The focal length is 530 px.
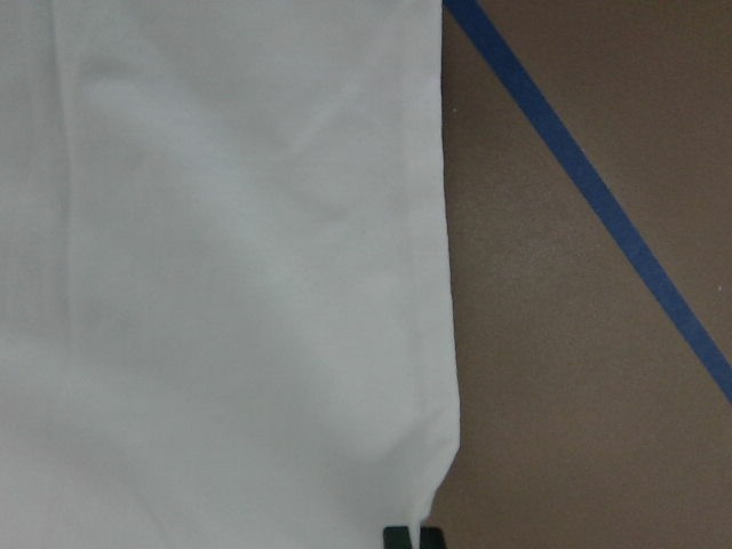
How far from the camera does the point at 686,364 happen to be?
0.249m

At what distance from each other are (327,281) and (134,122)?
0.088m

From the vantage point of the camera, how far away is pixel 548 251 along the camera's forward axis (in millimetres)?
224

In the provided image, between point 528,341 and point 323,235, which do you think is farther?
point 528,341

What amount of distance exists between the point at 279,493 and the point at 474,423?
0.091 metres

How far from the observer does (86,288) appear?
0.196 m

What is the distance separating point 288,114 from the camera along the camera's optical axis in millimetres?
192

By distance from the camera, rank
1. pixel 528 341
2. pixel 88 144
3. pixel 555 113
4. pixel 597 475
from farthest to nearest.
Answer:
pixel 597 475 > pixel 528 341 > pixel 555 113 > pixel 88 144

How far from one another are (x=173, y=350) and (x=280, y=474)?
0.063m

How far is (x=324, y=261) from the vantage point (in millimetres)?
198

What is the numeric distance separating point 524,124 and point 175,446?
187mm

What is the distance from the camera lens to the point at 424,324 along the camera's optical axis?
7.98 inches

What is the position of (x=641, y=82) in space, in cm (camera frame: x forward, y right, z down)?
(21.2, 11.0, -7.6)

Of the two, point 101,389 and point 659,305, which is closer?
point 101,389

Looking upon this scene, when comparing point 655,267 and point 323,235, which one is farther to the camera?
point 655,267

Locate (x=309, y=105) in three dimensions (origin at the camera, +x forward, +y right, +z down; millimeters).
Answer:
(192, -21, -61)

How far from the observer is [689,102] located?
0.217 meters

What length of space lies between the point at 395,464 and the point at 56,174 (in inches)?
6.32

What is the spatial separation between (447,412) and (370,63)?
13.3 centimetres

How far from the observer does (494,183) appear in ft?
0.700

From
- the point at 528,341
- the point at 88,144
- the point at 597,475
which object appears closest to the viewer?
the point at 88,144

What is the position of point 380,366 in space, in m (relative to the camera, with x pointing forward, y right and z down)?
(0.200, 0.005, 0.035)

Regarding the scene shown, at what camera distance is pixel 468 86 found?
203 millimetres
